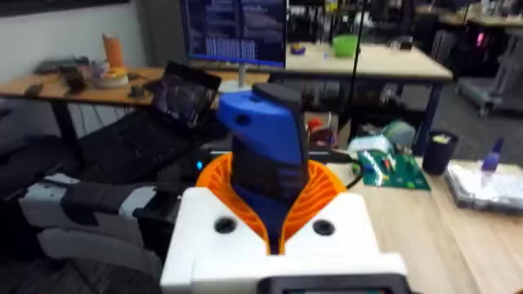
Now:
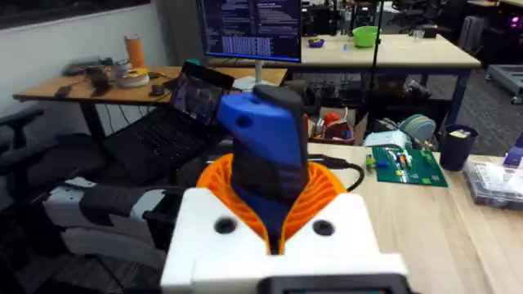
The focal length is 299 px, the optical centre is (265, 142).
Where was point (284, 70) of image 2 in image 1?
[267, 75]
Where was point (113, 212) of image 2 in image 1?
[99, 210]
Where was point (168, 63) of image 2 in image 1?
[147, 64]
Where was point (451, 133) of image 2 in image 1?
[434, 138]
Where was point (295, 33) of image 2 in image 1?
[280, 37]
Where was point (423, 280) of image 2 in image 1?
[413, 281]
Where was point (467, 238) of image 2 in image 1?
[452, 240]
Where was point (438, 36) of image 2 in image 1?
[413, 48]
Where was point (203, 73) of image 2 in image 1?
[189, 73]
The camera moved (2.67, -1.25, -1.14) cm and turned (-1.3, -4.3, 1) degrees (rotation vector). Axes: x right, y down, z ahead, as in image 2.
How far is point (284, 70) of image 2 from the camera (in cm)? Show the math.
Same point in image 1: (267, 75)
Lens distortion: small
Corrected for the turn = (267, 75) rotated by (1.3, 4.3, -1) degrees = (288, 67)
Disparity in x = 288 - 284 = 4 px, too small to triangulate
Depth by eye ~ 199.2 cm
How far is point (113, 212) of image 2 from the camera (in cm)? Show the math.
Same point in image 1: (99, 210)
Lens distortion: small
Corrected for the turn = (99, 210) rotated by (1.3, 4.3, -1) degrees = (129, 203)
Disparity in x = 129 - 113 = 16 px
Pixels from centre = 129 - 265 = -136 px
Depth = (focal length * move right - pixels from centre * move ahead) / disparity = (299 * 2.67 - (-136) * (-1.14)) / 16 = (798.33 - 155.04) / 16 = 643.29 / 16 = 40.2 cm
